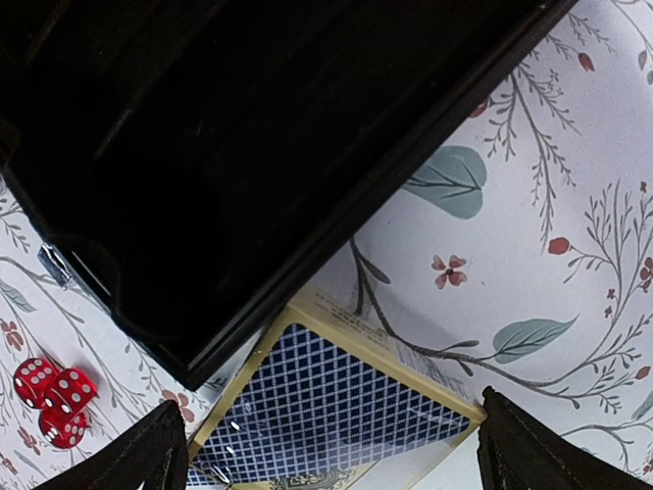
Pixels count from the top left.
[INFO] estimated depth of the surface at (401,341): 9.9 centimeters.
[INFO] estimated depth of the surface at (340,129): 8.0 centimeters.
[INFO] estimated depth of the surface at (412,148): 5.7 centimeters.
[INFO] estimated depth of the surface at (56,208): 5.8 centimeters.
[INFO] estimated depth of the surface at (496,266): 9.4 centimeters.
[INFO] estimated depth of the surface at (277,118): 8.1 centimeters.
